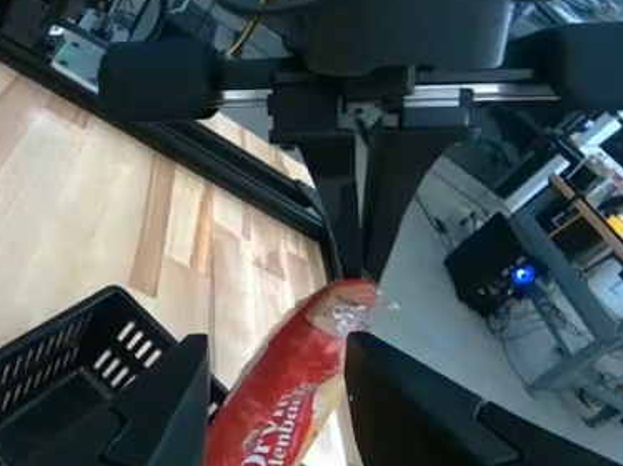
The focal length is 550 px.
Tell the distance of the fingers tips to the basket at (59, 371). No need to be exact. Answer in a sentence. Distance is 21 cm.
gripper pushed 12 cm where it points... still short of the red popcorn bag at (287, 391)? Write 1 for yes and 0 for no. 0
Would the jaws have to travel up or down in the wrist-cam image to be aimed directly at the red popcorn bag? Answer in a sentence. Go down to aim at the red popcorn bag.
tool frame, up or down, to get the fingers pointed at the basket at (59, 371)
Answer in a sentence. It's down.
